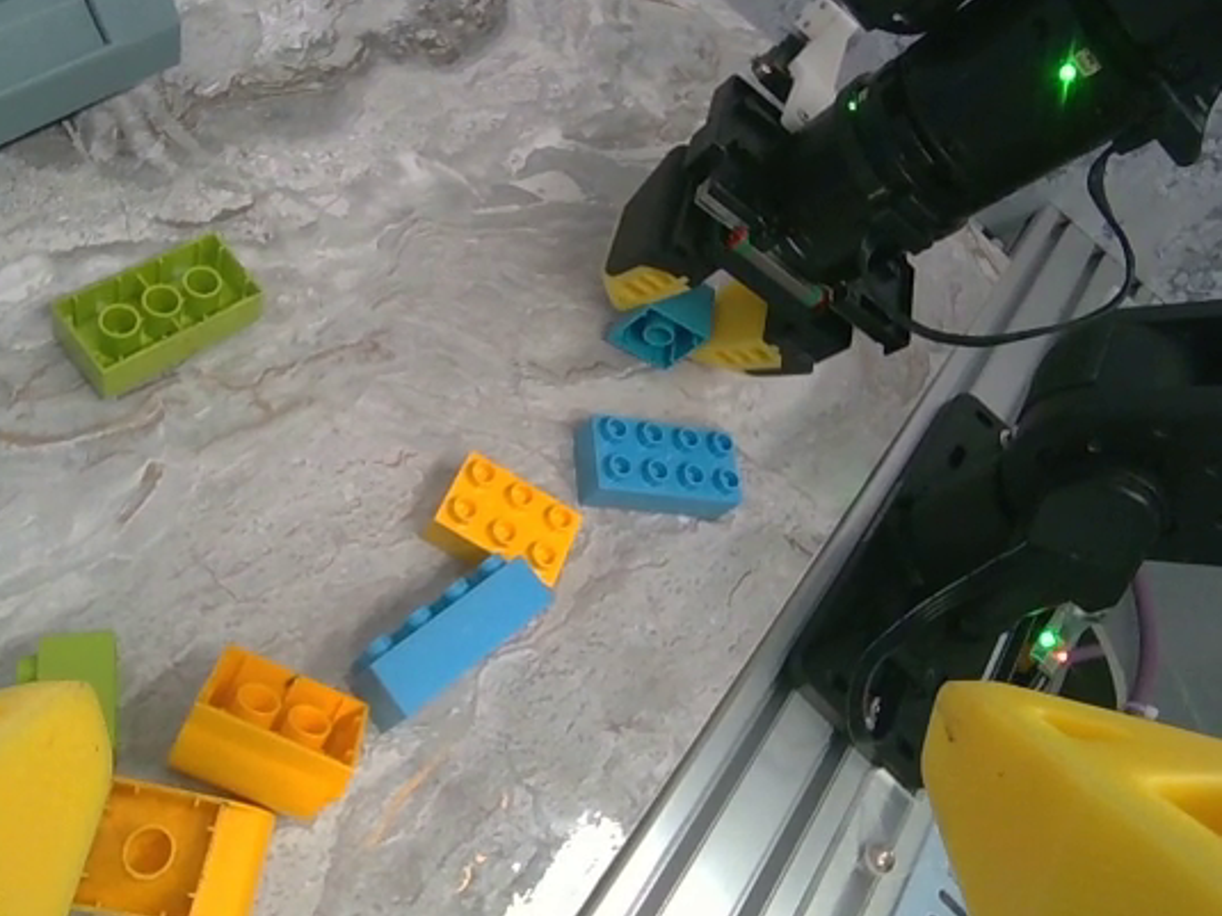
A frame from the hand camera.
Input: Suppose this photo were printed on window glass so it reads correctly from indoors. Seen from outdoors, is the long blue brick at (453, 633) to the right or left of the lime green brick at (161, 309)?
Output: left
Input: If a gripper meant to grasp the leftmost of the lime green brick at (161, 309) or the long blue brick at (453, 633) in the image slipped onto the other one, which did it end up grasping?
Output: the long blue brick
